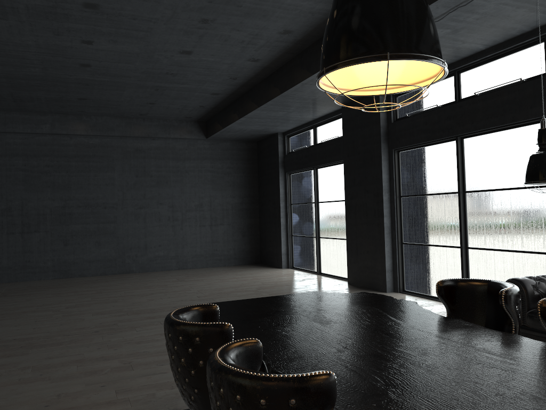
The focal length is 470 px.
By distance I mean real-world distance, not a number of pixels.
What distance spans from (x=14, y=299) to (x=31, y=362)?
489 cm

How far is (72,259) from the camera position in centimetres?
1261

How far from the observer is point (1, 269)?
11942mm

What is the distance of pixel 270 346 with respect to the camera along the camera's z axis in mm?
2213

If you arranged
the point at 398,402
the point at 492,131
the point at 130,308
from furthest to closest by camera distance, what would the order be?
the point at 130,308 > the point at 492,131 > the point at 398,402

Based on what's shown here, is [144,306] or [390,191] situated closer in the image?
[144,306]

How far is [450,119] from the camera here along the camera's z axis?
750 centimetres

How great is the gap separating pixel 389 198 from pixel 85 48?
5.93 m

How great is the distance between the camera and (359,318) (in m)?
2.72

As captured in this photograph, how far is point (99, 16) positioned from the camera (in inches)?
257

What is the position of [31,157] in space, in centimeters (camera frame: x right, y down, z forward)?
(-629, -112, 1231)

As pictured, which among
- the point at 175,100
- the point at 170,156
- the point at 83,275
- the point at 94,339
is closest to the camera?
the point at 94,339

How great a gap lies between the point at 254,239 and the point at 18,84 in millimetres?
7698

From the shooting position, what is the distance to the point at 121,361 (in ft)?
16.8

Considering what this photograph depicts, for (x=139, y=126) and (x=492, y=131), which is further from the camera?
(x=139, y=126)

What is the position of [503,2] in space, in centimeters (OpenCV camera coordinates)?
(257, -220, 529)

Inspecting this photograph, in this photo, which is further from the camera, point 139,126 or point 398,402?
point 139,126

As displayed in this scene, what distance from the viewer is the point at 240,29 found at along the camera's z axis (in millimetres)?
7130

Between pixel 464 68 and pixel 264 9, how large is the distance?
3.25 m

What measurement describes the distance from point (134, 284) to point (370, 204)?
18.7ft

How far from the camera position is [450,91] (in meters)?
7.65

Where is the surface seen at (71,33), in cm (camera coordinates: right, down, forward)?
(-303, -250, 709)

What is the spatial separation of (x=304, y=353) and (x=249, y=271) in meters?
10.8
